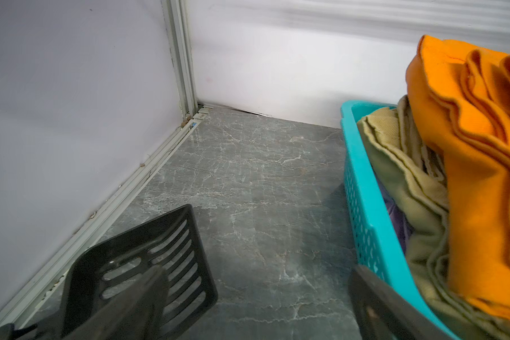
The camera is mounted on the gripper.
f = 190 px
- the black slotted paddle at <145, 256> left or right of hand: left
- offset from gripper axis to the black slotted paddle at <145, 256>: left 11 cm; down 8 cm
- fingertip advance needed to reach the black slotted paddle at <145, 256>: 7 cm
